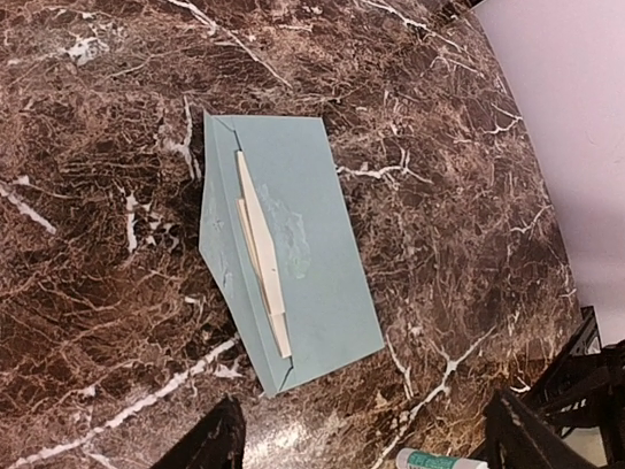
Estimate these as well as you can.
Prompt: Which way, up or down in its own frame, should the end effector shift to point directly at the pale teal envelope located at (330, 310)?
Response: down

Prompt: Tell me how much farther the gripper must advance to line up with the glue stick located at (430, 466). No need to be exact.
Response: 10 cm

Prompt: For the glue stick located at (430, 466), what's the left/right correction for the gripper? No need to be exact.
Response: right: 6 cm

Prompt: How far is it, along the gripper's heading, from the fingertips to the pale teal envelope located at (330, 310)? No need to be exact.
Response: 19 cm

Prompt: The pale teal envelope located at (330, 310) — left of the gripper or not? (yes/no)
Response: yes

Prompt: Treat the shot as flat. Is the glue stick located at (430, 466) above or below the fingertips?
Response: below

